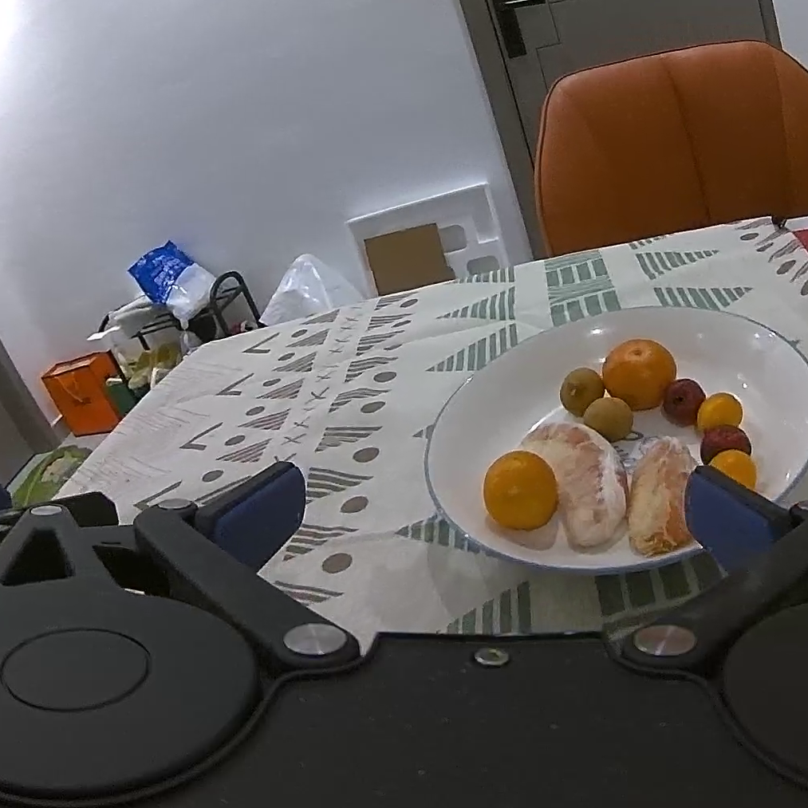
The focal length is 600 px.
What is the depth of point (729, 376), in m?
0.327
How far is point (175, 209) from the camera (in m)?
1.923
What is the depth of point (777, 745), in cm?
3.8
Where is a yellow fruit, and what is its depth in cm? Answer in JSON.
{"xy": [720, 409], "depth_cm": 29.6}
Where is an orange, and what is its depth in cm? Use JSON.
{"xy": [640, 369], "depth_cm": 33.0}
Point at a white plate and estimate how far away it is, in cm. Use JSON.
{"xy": [724, 351], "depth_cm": 33.6}
